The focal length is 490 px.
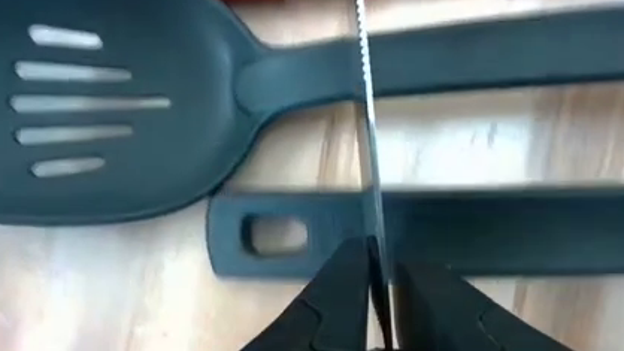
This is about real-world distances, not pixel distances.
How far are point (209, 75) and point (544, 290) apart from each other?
87 millimetres

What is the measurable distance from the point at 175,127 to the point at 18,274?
0.06m

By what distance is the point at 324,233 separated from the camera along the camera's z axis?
9.9 cm

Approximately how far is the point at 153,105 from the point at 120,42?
15mm

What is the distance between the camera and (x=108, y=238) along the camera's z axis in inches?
4.79

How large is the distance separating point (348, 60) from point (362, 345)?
0.182 feet

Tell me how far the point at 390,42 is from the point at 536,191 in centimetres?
4.2

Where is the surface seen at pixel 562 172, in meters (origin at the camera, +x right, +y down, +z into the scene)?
(0.055, -0.001, 0.103)

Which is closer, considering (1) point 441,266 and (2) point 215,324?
(1) point 441,266

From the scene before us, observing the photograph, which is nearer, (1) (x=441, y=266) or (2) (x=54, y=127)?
(1) (x=441, y=266)

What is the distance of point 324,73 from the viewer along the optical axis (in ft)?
0.32

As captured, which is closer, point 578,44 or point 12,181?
point 578,44

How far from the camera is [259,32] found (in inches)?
4.24

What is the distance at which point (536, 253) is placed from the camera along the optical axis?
9.2 centimetres

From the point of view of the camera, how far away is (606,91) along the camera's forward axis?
0.10m

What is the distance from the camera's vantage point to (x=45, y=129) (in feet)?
0.38

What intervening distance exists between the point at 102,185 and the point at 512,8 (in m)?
0.10

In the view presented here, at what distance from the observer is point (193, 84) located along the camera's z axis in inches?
4.15

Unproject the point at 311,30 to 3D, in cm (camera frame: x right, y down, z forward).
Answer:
(0.0, -3.2, 10.7)

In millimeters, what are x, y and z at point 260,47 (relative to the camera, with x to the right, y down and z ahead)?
(-11, -27, 104)

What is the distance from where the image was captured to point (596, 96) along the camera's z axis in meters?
0.10
